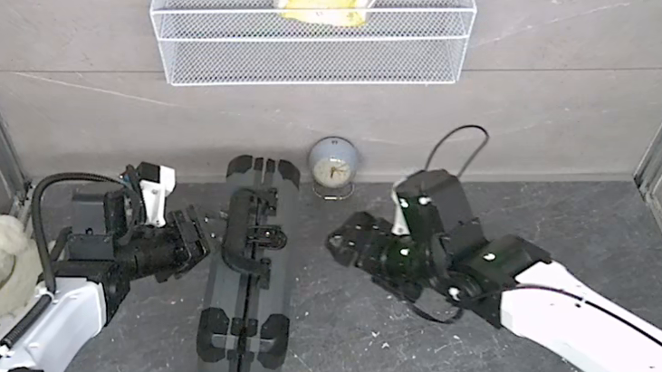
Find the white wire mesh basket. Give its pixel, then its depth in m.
(209, 23), 0.918 m
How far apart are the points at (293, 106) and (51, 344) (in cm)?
69.2
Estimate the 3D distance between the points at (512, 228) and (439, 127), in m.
0.565
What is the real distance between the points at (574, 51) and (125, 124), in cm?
77.2
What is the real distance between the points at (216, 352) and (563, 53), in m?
0.740
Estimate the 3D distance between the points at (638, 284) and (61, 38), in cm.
101.9
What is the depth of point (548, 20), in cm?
101.9
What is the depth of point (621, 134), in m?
1.199
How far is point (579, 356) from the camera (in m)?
0.555
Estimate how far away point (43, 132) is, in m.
1.183
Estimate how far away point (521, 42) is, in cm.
104.9
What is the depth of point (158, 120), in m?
1.169
